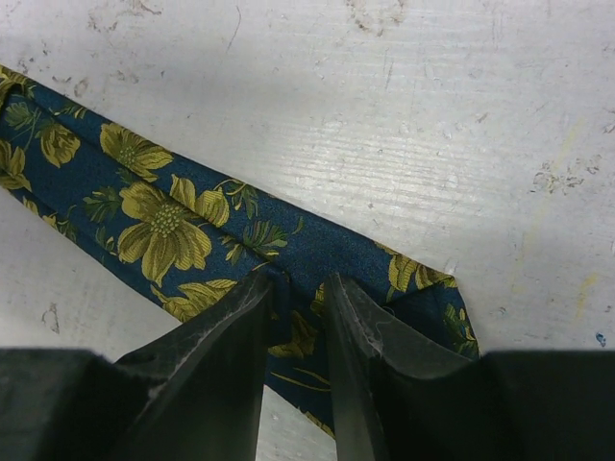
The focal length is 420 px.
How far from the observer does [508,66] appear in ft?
0.451

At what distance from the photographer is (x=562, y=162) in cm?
13.2

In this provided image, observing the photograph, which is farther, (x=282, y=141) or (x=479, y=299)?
(x=282, y=141)

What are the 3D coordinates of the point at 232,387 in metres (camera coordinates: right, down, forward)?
(-0.015, 0.031, 0.082)

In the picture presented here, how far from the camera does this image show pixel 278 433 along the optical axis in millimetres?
160

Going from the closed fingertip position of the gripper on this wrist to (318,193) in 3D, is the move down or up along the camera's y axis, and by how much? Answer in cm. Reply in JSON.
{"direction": "up", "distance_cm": 3.2}

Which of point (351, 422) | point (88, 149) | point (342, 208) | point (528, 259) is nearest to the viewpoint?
point (351, 422)

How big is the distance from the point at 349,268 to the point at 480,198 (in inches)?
1.97

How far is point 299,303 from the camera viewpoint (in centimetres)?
15.1

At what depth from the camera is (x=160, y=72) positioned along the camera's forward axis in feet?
0.599

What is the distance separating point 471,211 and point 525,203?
1.7 cm

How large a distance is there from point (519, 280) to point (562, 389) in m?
0.114

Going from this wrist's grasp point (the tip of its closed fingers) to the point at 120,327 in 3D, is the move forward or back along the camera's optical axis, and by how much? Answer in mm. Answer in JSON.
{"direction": "forward", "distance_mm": 36}

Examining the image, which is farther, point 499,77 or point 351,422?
point 499,77

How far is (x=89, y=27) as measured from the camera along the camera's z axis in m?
0.197

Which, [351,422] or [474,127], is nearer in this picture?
[351,422]

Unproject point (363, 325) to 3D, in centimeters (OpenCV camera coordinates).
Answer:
(1.3, 2.1, 9.3)

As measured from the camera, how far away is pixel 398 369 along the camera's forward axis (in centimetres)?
6.4

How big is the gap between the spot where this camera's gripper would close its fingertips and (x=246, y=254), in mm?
23

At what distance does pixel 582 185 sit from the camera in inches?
5.10

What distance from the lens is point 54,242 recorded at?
0.200 m

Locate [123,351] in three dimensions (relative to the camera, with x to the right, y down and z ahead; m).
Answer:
(-0.082, 0.054, 0.185)

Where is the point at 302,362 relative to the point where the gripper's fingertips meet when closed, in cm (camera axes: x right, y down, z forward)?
(0.2, 3.0, 0.1)

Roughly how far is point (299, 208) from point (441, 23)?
82 mm

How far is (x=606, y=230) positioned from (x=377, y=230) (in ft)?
0.232

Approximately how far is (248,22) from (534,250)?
0.138 m

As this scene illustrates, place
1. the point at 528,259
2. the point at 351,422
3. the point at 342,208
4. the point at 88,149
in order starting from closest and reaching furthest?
the point at 351,422
the point at 528,259
the point at 342,208
the point at 88,149
